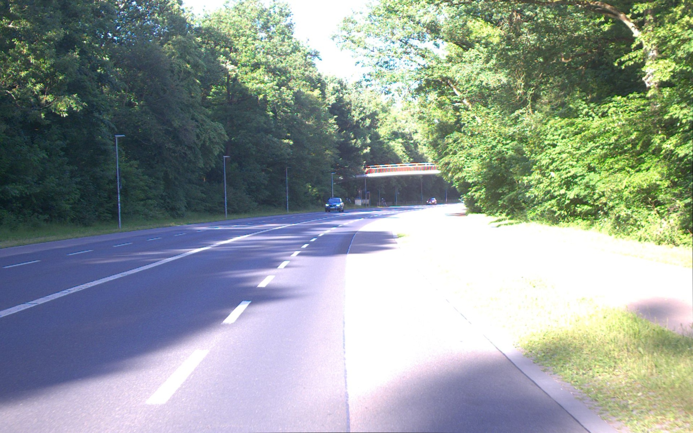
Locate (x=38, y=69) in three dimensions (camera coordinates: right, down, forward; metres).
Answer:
(-13.16, -6.12, 53.25)

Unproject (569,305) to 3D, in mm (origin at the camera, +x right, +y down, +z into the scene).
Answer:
(2990, 1235, 16450)

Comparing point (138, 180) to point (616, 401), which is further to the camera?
point (138, 180)

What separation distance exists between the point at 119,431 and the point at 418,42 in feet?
227

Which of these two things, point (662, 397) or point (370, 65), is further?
point (370, 65)

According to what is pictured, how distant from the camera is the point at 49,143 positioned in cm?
7015

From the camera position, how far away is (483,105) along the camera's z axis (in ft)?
249

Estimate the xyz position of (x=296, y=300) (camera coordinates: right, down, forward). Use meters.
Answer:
(-0.72, 1.32, 18.61)

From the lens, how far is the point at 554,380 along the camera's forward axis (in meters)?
10.7

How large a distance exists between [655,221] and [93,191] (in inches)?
1615

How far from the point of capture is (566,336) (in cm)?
1368

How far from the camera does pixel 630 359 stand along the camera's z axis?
11.6 m

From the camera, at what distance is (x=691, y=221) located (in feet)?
108

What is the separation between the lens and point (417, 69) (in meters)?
74.7

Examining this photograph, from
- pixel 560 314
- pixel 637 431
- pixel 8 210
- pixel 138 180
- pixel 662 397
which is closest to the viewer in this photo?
pixel 637 431

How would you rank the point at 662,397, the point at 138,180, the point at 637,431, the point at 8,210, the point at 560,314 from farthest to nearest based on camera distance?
the point at 138,180 > the point at 8,210 > the point at 560,314 > the point at 662,397 > the point at 637,431

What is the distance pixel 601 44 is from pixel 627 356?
118ft

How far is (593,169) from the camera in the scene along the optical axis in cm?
4592

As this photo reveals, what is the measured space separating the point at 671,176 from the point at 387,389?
1079 inches

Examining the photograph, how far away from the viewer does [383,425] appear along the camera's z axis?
27.5 feet

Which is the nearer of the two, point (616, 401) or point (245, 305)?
point (616, 401)

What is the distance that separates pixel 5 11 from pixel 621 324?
41942 millimetres

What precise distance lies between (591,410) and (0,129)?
53.9 meters
